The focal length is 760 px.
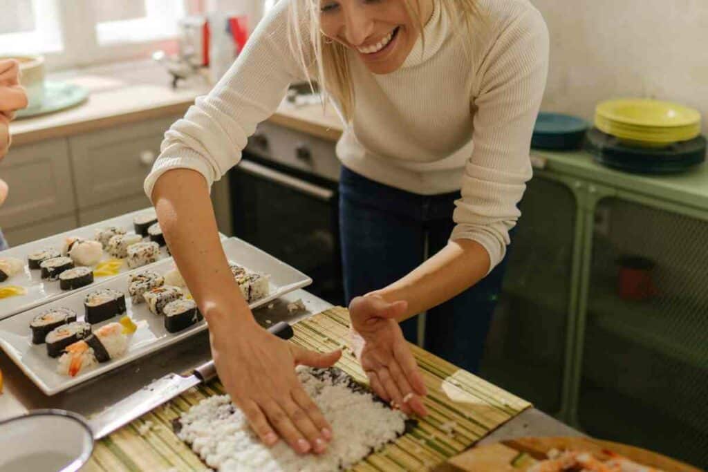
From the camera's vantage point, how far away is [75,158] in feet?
7.56

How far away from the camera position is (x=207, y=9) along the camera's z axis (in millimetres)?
2990

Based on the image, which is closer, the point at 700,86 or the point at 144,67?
the point at 700,86

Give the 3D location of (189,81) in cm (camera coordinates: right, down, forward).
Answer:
(-58, -55, 271)

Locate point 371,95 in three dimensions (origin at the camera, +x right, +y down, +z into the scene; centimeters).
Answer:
(3, -26, 139)

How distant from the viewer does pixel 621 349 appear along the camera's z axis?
196cm

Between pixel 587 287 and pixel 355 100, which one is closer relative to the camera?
pixel 355 100

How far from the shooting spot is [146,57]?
2.98 metres

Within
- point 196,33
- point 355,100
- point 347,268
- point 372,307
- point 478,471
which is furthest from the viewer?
point 196,33

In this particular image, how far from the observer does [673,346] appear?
1853mm

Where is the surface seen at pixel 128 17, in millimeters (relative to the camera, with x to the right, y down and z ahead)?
(-853, -828, 2889)

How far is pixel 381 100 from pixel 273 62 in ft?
0.73

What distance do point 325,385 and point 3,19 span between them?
2135mm

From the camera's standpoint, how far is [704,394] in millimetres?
1818

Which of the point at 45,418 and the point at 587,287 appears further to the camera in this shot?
the point at 587,287

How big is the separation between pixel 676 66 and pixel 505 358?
942 mm

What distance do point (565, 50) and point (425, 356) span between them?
131cm

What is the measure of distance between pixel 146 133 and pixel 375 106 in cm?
127

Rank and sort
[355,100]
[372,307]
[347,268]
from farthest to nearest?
[347,268]
[355,100]
[372,307]

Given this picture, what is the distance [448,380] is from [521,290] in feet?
3.72

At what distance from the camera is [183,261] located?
114 cm

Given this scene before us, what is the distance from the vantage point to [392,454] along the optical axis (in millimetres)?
917

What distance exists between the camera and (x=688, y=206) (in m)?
1.68
